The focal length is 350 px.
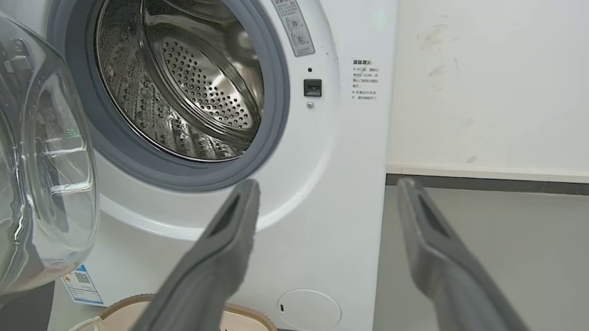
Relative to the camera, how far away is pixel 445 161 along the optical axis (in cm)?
106.2

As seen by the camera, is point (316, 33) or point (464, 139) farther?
point (464, 139)

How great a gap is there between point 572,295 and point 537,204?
1.189 feet

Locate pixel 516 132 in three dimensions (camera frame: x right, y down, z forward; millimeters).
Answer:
(650, -99, 977)

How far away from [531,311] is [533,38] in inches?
26.62

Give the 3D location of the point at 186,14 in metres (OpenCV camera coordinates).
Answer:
(-0.237, -0.330, 0.784)

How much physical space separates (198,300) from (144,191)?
54.9 cm

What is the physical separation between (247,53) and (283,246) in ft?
1.53

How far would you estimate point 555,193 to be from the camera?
1038mm

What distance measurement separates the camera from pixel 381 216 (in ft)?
1.61

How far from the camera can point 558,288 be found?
723 mm

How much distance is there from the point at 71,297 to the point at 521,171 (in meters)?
1.25

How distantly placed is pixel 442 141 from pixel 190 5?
77.0cm

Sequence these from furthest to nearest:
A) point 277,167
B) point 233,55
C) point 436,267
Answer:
point 233,55
point 277,167
point 436,267

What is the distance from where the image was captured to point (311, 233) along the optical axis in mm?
529

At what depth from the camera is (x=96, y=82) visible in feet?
1.85

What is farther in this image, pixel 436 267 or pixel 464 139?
pixel 464 139

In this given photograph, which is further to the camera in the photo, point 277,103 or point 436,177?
point 436,177

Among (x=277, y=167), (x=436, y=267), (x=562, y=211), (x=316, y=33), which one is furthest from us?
(x=562, y=211)

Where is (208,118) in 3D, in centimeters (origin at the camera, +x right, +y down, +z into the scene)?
(-20.6, -11.3, 85.5)

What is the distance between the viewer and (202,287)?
3.09 inches

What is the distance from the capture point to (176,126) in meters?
0.82

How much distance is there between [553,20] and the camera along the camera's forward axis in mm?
838
